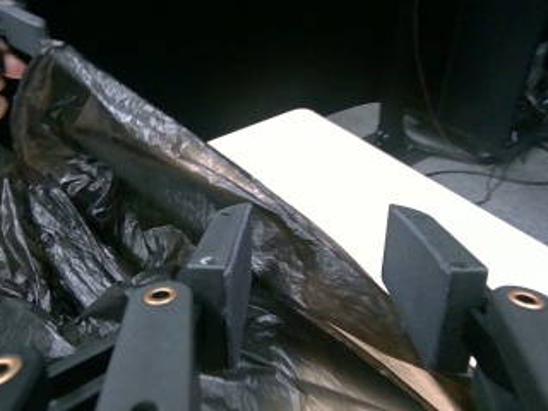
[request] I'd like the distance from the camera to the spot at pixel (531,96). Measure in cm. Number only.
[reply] 148.9
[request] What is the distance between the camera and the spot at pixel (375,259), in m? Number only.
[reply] 0.404
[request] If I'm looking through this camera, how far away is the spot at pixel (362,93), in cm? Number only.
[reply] 155.2
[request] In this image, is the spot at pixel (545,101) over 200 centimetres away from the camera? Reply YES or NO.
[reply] NO
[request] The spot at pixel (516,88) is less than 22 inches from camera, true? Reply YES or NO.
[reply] NO
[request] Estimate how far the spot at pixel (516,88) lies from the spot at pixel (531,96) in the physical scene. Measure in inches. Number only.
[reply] 9.0
